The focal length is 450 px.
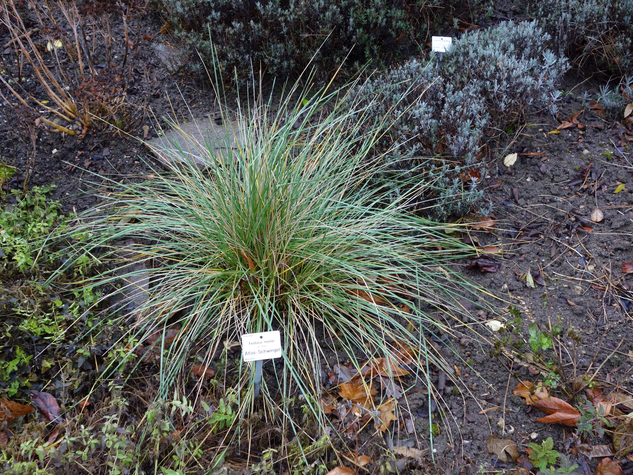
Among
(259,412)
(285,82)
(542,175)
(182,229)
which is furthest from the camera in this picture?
(285,82)

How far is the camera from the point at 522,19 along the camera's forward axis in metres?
4.28

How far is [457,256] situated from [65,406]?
86.8 inches

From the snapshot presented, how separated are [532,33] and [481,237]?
1.74 meters

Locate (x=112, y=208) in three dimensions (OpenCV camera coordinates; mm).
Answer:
(-1320, -186, 2880)

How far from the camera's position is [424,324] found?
2542 millimetres

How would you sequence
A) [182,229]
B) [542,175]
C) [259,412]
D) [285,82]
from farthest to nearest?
[285,82] > [542,175] > [182,229] > [259,412]

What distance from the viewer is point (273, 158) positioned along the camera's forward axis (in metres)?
2.49

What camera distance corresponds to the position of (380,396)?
89.8 inches

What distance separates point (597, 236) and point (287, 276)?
1951mm

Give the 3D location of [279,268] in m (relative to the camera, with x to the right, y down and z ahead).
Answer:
(-0.21, 0.17, 2.50)

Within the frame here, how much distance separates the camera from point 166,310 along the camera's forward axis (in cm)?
246

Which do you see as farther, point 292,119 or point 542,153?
point 542,153

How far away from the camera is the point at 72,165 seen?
3.11 meters

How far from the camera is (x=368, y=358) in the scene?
233cm

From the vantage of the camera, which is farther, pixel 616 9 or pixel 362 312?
pixel 616 9

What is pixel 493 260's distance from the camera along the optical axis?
281 cm

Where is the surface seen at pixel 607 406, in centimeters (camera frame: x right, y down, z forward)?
(134, 77, 206)

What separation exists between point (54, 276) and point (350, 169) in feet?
5.91

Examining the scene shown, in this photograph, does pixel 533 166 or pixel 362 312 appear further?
pixel 533 166

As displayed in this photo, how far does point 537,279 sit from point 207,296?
6.37ft

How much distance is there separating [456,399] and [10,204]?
312cm

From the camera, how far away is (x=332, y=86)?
4.02 meters
